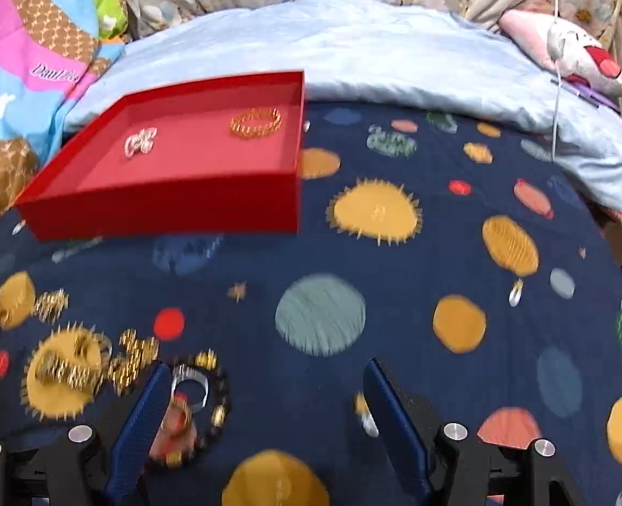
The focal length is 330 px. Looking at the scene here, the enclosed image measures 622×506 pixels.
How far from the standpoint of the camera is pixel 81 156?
288 millimetres

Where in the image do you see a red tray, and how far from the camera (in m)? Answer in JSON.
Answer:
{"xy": [168, 212], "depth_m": 0.209}

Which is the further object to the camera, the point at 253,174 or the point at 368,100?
the point at 368,100

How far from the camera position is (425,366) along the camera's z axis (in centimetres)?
15.9

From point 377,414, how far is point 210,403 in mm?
88

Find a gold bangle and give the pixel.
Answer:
(256, 122)

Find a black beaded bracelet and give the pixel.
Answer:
(211,407)

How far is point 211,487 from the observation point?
0.117 metres

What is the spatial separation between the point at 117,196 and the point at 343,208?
15.9 centimetres

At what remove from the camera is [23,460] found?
0.049 metres

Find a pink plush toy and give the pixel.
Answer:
[579, 61]

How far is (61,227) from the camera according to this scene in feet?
0.714

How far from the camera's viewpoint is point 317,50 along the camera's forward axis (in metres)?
0.494

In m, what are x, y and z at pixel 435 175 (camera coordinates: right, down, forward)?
(0.112, -0.069, 0.280)

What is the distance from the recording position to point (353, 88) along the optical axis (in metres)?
0.370

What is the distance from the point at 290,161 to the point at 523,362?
0.239 meters

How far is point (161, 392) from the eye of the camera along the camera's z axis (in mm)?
94

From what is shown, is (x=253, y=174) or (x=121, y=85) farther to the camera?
(x=121, y=85)

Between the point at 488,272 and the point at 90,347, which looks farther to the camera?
the point at 488,272

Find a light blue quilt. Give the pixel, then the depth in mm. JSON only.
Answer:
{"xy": [346, 47], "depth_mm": 508}

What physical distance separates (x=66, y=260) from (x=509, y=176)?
1.338ft

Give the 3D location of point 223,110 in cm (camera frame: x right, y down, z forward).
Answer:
(-10.4, -18.1, 38.4)
